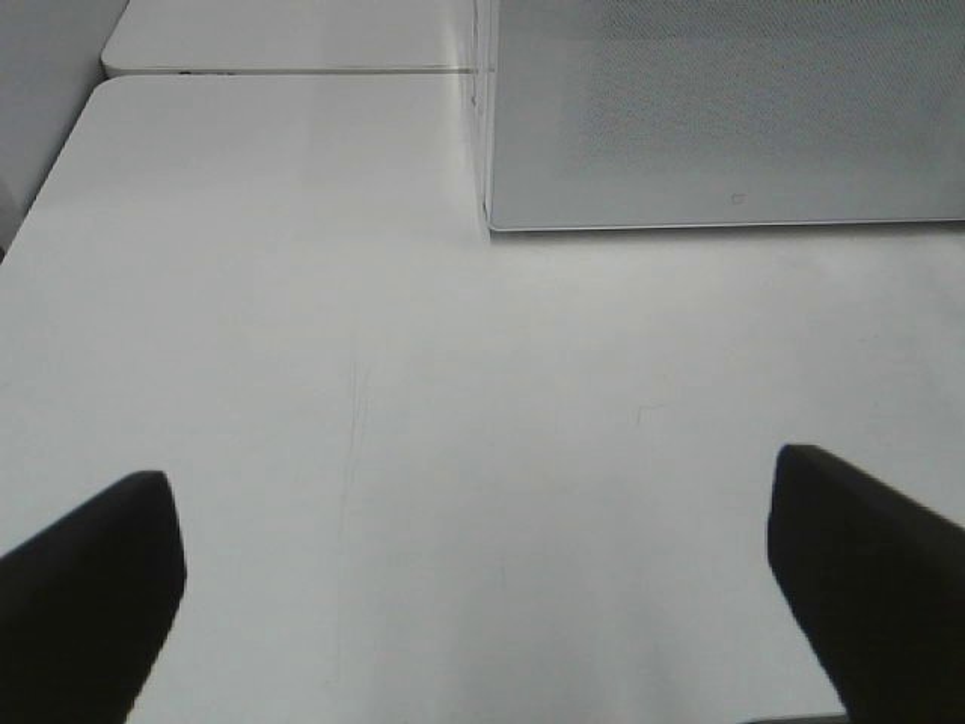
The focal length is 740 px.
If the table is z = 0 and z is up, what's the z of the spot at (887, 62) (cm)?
13.7 cm
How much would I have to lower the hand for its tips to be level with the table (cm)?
26.2 cm
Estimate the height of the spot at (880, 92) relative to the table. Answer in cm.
11.6 cm
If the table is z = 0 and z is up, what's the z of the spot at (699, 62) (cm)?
14.1 cm
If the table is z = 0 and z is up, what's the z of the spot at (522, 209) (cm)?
3.7 cm
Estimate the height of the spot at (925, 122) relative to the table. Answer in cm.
9.3 cm
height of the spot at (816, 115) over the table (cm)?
10.1 cm
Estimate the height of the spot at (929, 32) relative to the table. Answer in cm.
15.6 cm
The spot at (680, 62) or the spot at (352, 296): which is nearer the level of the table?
the spot at (352, 296)
